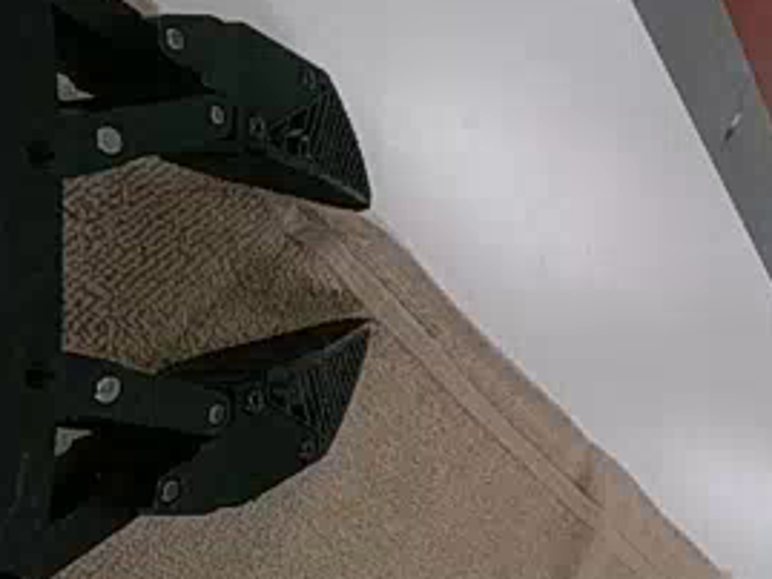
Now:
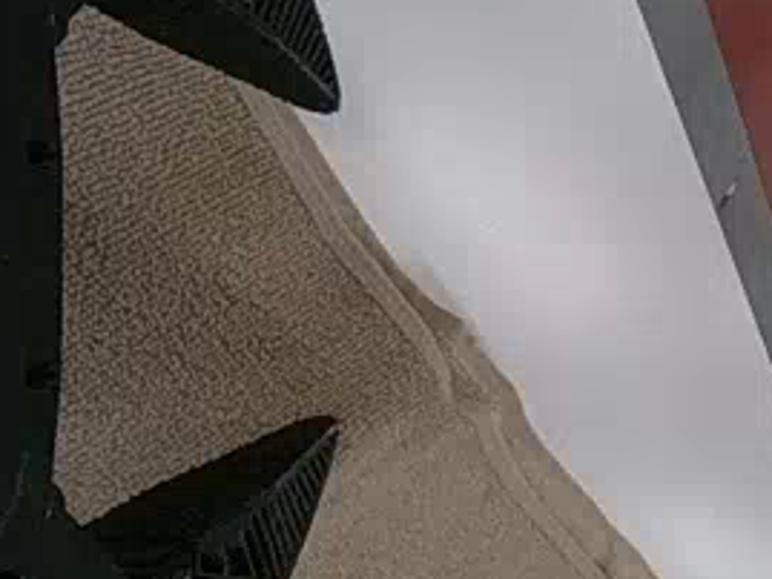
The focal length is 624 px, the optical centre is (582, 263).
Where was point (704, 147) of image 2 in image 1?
[703, 79]
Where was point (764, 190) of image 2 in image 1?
[771, 119]
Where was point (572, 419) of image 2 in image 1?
[522, 346]
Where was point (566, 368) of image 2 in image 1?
[507, 286]
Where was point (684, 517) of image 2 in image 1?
[677, 449]
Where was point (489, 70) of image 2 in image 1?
out of view
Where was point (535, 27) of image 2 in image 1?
out of view
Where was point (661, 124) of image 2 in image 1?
out of view
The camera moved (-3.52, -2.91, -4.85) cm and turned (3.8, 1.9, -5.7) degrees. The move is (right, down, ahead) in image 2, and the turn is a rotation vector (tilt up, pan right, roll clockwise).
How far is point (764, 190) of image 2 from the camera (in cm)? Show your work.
Match in image 1: (771, 119)
Lens distortion: small
Without the rotation = (771, 119) rotated by (-3.8, -1.9, 5.7) degrees = (758, 181)
Shift in y = 181 - 190 = -9 px, too small to triangulate
Depth ≈ 237.2 cm
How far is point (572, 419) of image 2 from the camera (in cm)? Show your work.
Match in image 1: (522, 346)
Lens distortion: small
Without the rotation = (522, 346) rotated by (-3.8, -1.9, 5.7) degrees = (490, 381)
Shift in x = 490 - 572 = -82 px
Pixels from centre = 490 - 582 = -92 px
Depth = (focal length · move right - pixels from centre · move ahead) / shift = (624 · (-3.52) - (-92) · (-4.85)) / (-82) = (-2196.48 - 446.2) / (-82) = -2642.68 / (-82) = 32.2 cm
